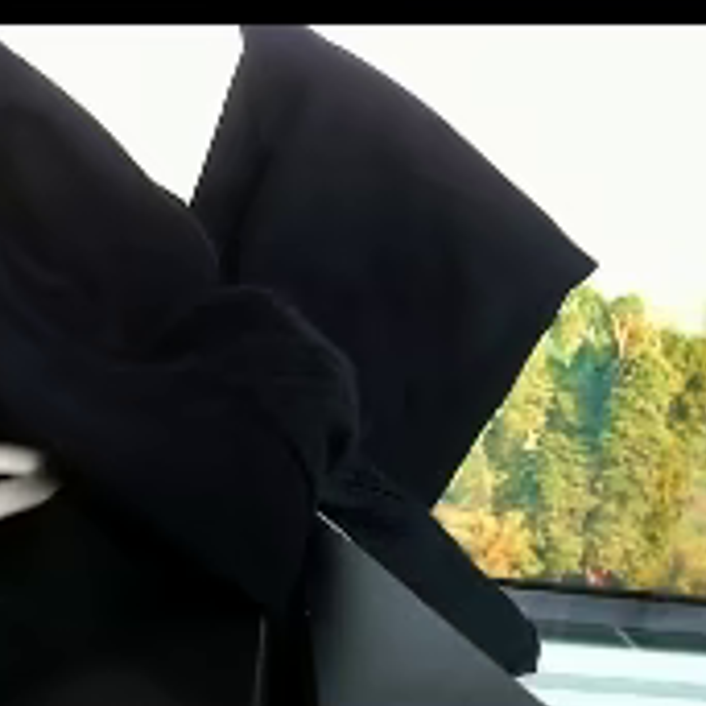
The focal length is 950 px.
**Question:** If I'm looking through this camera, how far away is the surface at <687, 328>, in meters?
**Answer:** 0.431

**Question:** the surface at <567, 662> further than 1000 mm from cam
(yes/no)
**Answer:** No.

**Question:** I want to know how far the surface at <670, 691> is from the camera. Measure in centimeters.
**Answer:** 44.6

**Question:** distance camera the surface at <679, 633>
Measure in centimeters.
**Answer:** 44.7

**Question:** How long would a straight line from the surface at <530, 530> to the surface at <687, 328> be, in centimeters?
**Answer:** 11.2

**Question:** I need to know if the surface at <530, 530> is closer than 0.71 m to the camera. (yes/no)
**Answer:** Yes.

